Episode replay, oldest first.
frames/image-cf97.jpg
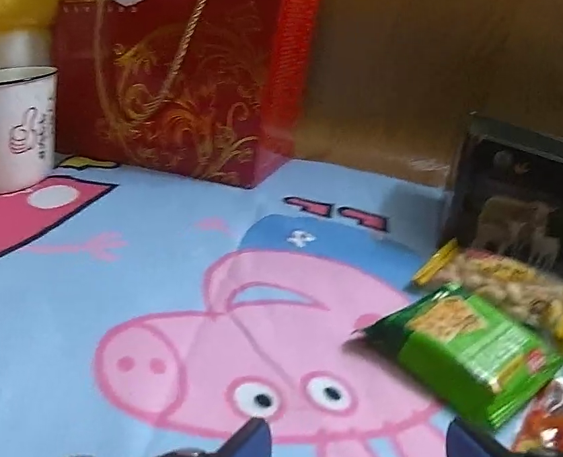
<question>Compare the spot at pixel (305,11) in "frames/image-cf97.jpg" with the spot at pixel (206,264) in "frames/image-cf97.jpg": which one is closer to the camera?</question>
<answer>the spot at pixel (206,264) in "frames/image-cf97.jpg"</answer>
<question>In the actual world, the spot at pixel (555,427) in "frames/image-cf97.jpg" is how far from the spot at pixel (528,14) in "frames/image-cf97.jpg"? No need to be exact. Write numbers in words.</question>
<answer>thirty-eight centimetres</answer>
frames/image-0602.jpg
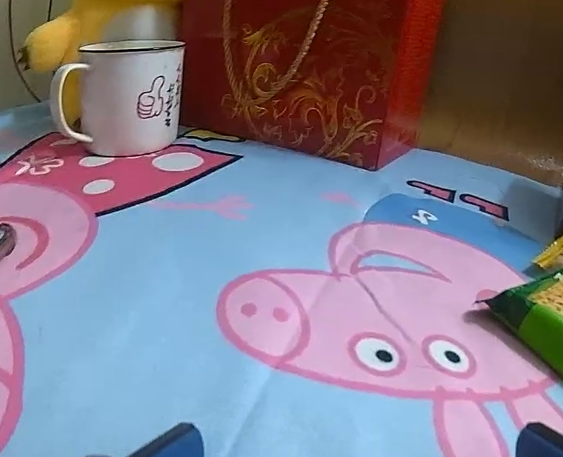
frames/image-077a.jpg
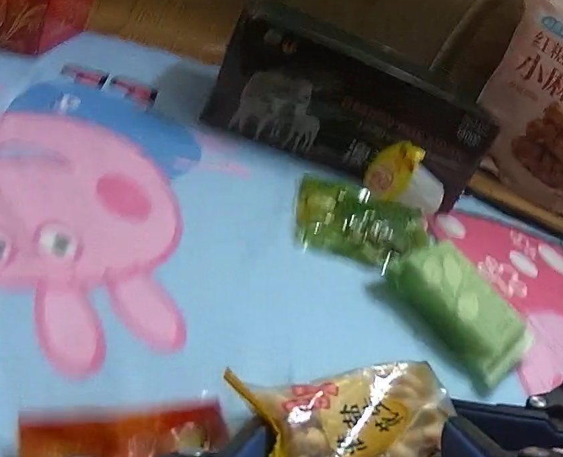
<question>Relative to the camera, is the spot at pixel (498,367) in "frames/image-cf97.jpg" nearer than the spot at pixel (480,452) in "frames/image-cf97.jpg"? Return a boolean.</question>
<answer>false</answer>
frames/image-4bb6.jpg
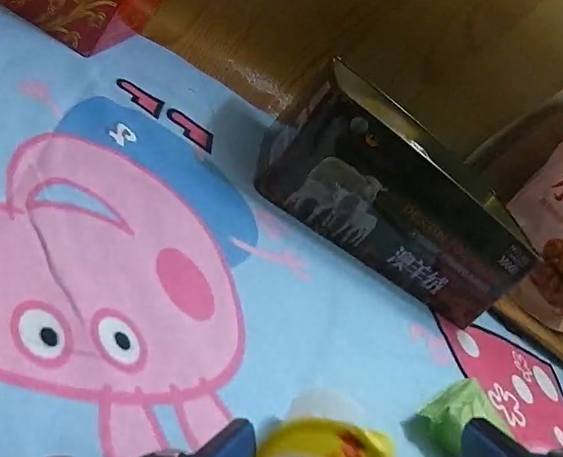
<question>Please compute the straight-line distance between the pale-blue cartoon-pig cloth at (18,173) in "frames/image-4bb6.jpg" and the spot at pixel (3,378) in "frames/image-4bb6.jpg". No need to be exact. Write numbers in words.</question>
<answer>ten centimetres</answer>
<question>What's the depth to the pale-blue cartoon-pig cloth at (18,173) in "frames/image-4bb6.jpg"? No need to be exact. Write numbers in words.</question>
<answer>twenty centimetres</answer>
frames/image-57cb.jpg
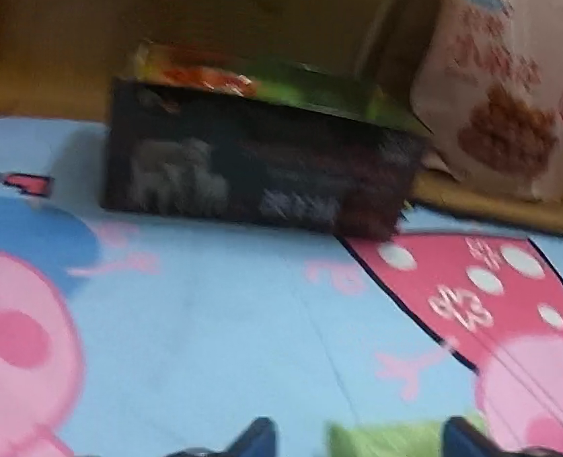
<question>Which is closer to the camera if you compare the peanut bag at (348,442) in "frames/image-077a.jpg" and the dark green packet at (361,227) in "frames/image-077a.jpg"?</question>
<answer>the peanut bag</answer>
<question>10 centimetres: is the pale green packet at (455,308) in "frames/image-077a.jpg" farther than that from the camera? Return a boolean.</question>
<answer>true</answer>
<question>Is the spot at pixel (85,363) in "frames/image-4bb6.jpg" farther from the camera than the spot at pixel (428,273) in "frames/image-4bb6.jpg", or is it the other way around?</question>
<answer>the spot at pixel (428,273) in "frames/image-4bb6.jpg"</answer>
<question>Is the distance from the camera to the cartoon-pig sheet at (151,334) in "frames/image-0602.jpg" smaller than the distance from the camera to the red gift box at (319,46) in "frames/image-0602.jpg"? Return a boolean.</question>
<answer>true</answer>
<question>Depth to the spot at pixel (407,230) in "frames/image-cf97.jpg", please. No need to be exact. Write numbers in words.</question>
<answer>thirty-five centimetres</answer>
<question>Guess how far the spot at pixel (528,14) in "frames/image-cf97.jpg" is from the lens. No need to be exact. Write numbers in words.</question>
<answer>forty centimetres</answer>
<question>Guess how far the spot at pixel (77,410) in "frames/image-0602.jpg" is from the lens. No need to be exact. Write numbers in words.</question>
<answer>sixteen centimetres</answer>
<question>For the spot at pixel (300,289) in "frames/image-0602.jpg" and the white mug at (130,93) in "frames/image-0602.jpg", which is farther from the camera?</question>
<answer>the white mug at (130,93) in "frames/image-0602.jpg"</answer>
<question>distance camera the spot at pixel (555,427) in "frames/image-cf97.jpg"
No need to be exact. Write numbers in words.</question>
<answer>eighteen centimetres</answer>
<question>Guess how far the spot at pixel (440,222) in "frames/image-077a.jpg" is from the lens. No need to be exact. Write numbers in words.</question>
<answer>thirty-six centimetres</answer>
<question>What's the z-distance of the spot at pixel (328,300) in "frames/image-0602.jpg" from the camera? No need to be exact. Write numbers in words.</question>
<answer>twenty-two centimetres</answer>
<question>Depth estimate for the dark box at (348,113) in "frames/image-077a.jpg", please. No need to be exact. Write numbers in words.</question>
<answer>thirty-four centimetres</answer>
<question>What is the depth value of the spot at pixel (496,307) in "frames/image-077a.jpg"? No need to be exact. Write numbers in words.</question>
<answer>twenty-five centimetres</answer>
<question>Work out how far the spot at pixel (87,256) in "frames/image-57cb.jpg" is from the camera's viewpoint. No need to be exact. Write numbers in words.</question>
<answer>twenty-six centimetres</answer>
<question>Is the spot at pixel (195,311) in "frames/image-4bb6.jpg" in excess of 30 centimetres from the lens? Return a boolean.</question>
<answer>false</answer>
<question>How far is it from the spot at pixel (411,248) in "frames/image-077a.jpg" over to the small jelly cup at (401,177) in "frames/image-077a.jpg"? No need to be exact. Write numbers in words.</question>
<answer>five centimetres</answer>
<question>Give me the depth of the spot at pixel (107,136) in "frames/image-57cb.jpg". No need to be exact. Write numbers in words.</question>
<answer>twenty-eight centimetres</answer>
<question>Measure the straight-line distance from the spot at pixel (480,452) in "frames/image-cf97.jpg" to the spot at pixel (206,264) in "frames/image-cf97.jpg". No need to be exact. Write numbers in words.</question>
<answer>twenty centimetres</answer>
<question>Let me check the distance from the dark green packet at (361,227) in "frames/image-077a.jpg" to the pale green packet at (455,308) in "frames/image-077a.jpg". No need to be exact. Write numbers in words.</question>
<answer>eight centimetres</answer>
